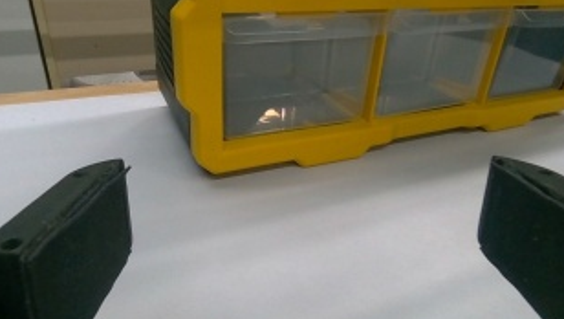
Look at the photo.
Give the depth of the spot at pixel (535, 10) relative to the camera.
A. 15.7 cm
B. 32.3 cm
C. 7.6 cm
B.
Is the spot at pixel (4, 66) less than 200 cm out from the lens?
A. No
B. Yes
B.
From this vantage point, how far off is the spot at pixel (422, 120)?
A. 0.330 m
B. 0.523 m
A.
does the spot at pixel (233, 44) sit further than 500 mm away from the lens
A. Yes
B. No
B.
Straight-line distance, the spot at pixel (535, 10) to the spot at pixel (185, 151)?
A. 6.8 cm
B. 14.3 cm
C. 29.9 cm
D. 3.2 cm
C.
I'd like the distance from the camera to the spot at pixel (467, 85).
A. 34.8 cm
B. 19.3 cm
A.
